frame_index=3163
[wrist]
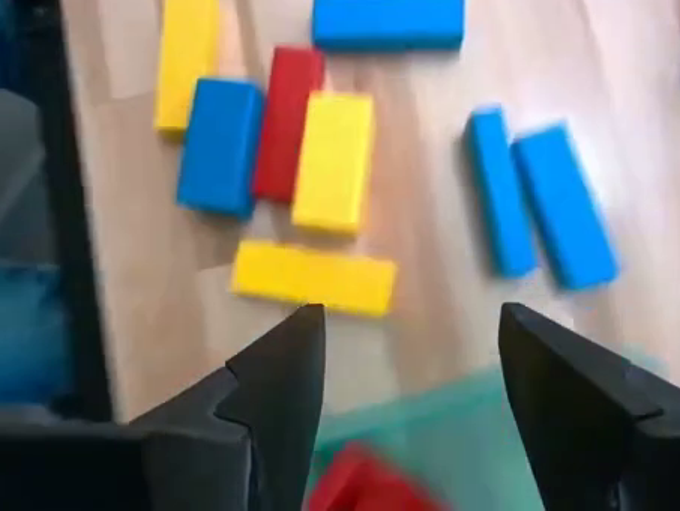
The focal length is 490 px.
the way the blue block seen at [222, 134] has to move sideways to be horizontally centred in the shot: right.
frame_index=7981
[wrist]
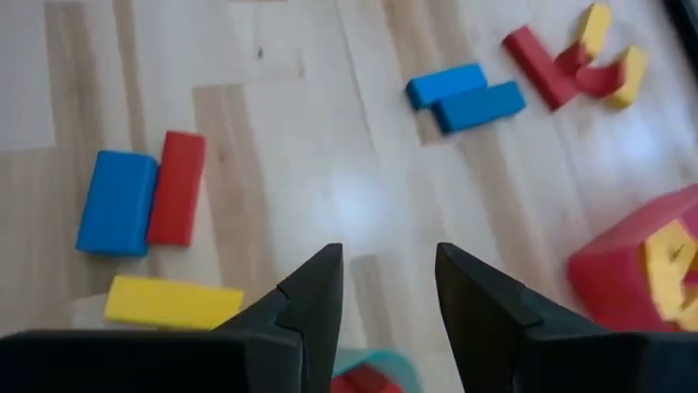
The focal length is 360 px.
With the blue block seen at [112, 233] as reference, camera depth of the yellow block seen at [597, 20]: farther.
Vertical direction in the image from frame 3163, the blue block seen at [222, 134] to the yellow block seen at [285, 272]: down.
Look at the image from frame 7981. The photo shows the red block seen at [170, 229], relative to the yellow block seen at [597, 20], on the left.
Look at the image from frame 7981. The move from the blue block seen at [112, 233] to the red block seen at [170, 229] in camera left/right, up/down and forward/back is 22 mm right, 0 mm up and 22 mm forward.
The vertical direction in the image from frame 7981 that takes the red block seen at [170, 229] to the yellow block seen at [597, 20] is up.
